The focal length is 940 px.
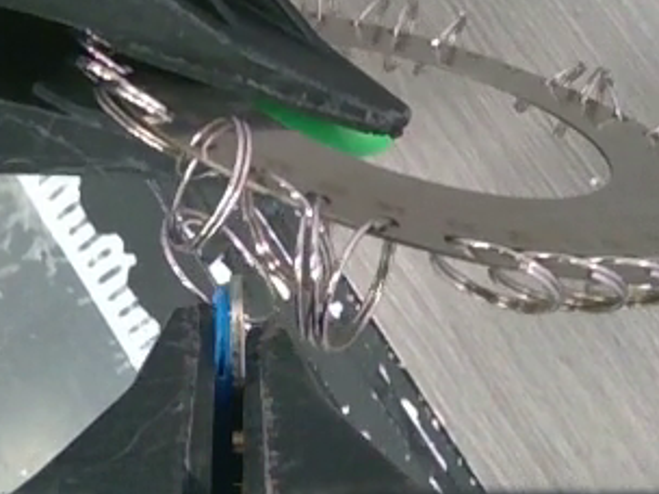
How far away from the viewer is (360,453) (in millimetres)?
90

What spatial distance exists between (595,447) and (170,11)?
0.374 meters

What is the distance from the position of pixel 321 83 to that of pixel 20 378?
0.415m

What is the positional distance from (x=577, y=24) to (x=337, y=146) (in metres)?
0.305

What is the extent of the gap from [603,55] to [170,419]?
400 mm

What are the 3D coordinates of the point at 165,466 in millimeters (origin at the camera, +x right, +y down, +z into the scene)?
(-14, 19, 82)

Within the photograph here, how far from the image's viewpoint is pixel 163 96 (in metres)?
0.176

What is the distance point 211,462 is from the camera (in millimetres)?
87

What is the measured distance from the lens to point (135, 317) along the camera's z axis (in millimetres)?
516

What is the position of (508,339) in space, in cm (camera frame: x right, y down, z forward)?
(8.8, 4.5, 47.7)

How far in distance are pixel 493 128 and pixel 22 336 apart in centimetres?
28.8

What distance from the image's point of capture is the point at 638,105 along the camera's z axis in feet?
1.481

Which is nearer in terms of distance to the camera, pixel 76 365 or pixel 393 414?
pixel 393 414

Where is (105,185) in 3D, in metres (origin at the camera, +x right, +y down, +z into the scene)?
(-0.125, -0.034, 0.512)

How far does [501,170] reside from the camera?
18.41 inches

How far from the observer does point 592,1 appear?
1.475 ft

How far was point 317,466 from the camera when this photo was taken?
0.084 m

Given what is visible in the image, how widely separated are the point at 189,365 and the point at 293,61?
82mm

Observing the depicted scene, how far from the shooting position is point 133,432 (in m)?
0.092
